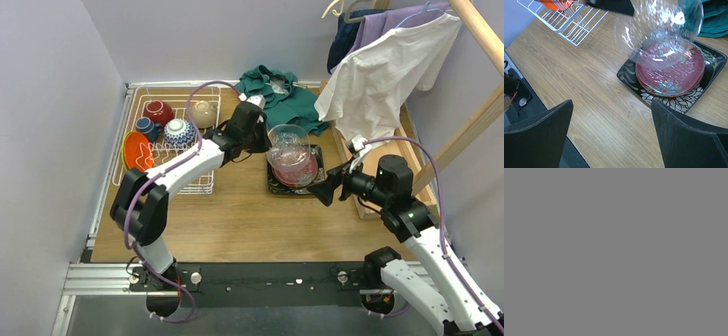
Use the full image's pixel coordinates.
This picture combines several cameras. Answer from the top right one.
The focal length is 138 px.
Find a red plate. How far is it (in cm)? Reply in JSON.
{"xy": [679, 75], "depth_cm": 31.3}
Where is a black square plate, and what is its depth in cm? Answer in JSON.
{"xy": [627, 74], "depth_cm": 36.4}
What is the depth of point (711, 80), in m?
0.289
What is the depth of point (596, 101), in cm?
38.9
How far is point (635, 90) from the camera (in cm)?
34.1
